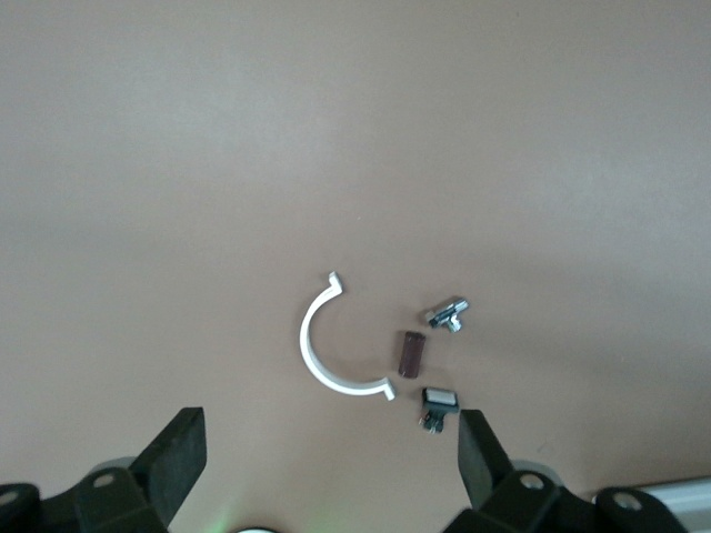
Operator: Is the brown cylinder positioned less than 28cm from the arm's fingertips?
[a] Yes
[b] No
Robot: [b]
